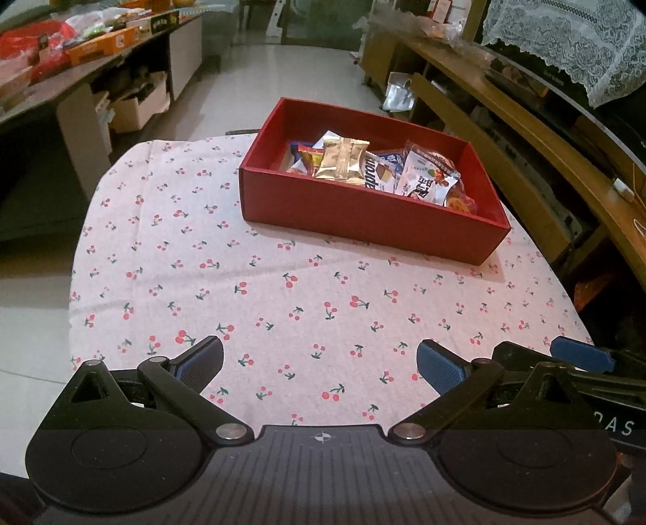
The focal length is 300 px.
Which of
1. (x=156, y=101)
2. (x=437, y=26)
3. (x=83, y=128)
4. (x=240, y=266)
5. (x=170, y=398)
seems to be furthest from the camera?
(x=437, y=26)

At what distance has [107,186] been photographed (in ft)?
0.972

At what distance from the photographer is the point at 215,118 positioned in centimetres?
100.6

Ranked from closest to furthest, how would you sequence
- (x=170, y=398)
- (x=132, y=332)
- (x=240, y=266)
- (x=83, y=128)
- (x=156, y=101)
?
(x=170, y=398)
(x=132, y=332)
(x=240, y=266)
(x=83, y=128)
(x=156, y=101)

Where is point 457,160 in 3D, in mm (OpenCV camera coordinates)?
(203, -170, 404)

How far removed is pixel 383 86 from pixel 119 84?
3.461 feet

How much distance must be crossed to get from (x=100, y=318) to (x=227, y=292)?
127mm

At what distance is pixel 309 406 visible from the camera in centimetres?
21.3

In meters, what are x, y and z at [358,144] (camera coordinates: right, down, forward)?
(0.038, -0.138, 0.304)

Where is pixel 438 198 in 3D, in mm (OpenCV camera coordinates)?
(127, -82, 311)

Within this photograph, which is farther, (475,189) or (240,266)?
(475,189)

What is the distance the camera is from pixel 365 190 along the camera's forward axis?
26.5cm

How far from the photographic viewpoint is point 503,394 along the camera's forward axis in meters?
0.079

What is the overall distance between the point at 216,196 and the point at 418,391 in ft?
0.970

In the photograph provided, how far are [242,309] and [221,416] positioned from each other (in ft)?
0.630

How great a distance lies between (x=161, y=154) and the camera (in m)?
0.358

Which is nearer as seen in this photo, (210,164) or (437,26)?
(210,164)

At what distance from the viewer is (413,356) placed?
0.252 m

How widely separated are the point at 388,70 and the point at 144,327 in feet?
4.377

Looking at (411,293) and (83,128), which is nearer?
(411,293)

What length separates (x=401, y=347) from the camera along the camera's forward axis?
25.5 centimetres

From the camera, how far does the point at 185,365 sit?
0.321 ft

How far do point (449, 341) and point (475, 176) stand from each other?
233 mm
